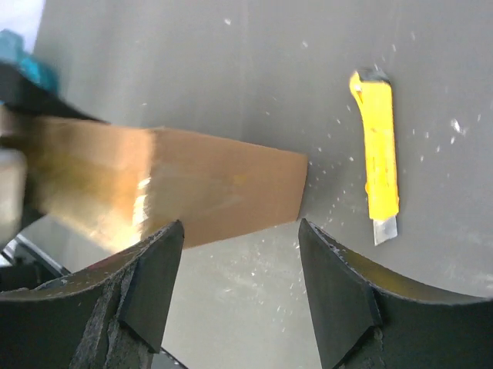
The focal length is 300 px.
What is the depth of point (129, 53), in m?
0.464
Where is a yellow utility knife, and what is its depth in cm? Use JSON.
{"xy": [370, 88], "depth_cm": 25.6}
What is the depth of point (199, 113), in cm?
37.3
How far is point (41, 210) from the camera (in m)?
0.188
